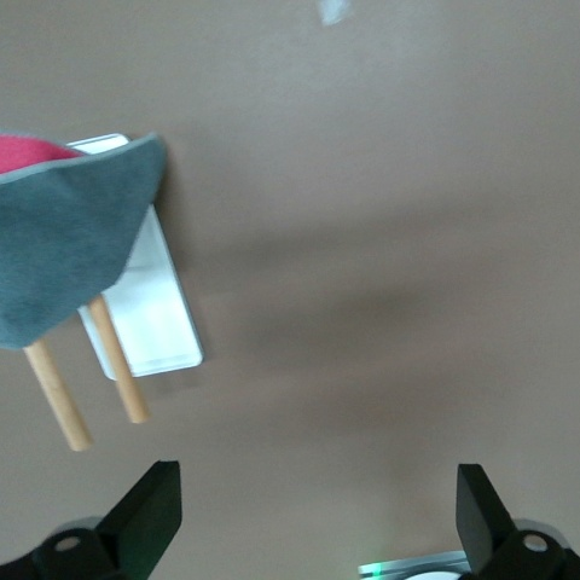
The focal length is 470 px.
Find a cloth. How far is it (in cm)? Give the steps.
Location: (52, 214)
Endpoints: (59, 321), (62, 146)
Apparent size = √((62 - 59)² + (321 - 146)²) = 175 px
Actual size ≈ 13.1 cm
Distance from the camera = focal length × actual size / apparent size = 470 × 13.1 / 175 = 35.2 cm
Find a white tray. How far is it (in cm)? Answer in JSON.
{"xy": [149, 311], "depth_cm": 48.3}
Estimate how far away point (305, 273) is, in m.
0.475
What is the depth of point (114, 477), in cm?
55.8
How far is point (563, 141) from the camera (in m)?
0.437
